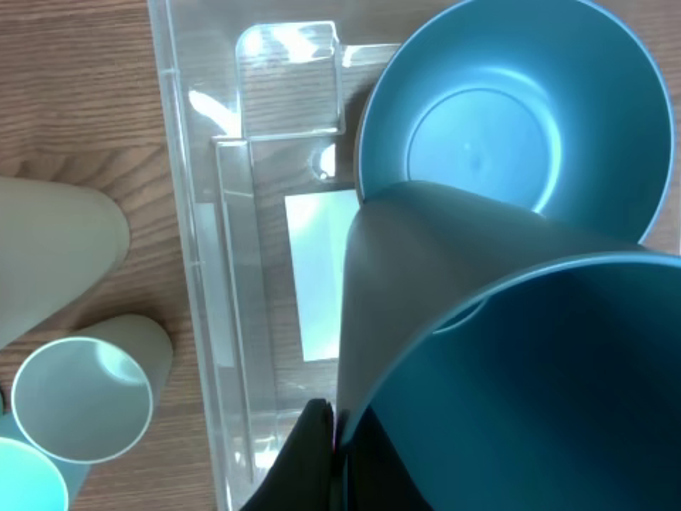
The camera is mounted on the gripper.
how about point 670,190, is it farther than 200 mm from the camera Yes.
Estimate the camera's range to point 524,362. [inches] 6.5 in.
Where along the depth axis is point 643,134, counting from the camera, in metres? 0.253 m.
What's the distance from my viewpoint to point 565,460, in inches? 5.2 in.
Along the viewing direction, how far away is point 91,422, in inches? 11.5 in.
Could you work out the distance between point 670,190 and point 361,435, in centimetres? 37.8 cm.
